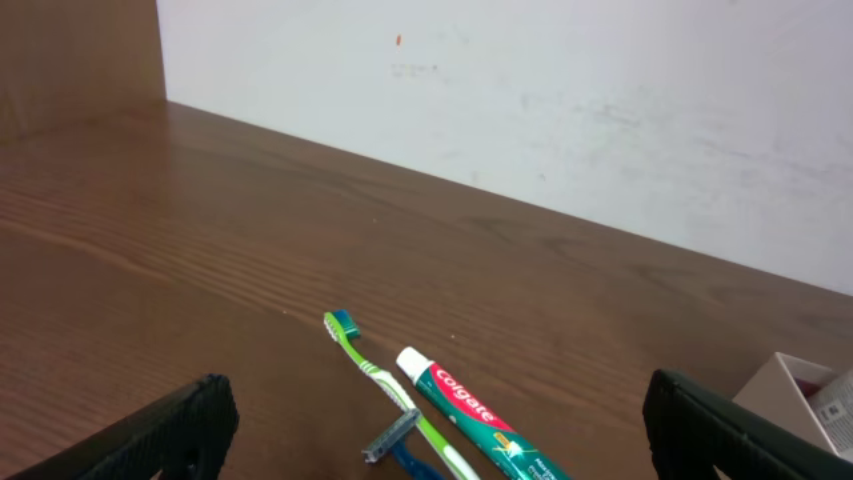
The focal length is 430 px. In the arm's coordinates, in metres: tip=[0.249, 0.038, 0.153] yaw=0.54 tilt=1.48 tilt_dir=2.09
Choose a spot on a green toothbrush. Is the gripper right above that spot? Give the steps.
Green toothbrush: pixel (341, 327)
Going straight down, the gripper lands: below the picture
Offset right in the picture ≈ -0.033 m
Offset up in the picture ≈ 0.182 m
Picture right, in the arm's axes = (cos(yaw), sin(yaw)) = (cos(0.54), sin(0.54)) = (0.858, 0.514)
Picture up, in the arm's axes = (-sin(yaw), cos(yaw)) = (-0.514, 0.858)
Move = offset right × picture right + offset up × picture up = -0.033 × (0.858, 0.514) + 0.182 × (-0.514, 0.858) = (-0.122, 0.139) m
Goal = tip + move = (0.249, 0.038) + (-0.122, 0.139) = (0.127, 0.177) m
Distance to move = √((-0.122)² + 0.139²) = 0.185 m
Lined up (within 0.02 m)? 0.185 ≥ 0.02, so no
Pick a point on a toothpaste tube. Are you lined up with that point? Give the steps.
Toothpaste tube: pixel (504, 440)
Going straight down, the gripper lands: below the picture
Offset right in the picture ≈ 0.081 m
Offset up in the picture ≈ 0.100 m
Picture right, in the arm's axes = (cos(yaw), sin(yaw)) = (cos(0.54), sin(0.54)) = (0.858, 0.514)
Picture up, in the arm's axes = (-sin(yaw), cos(yaw)) = (-0.514, 0.858)
Move = offset right × picture right + offset up × picture up = 0.081 × (0.858, 0.514) + 0.100 × (-0.514, 0.858) = (0.018, 0.127) m
Goal = tip + move = (0.249, 0.038) + (0.018, 0.127) = (0.267, 0.165) m
Distance to move = √(0.018² + 0.127²) = 0.128 m
Lined up (within 0.02 m)? 0.128 ≥ 0.02, so no
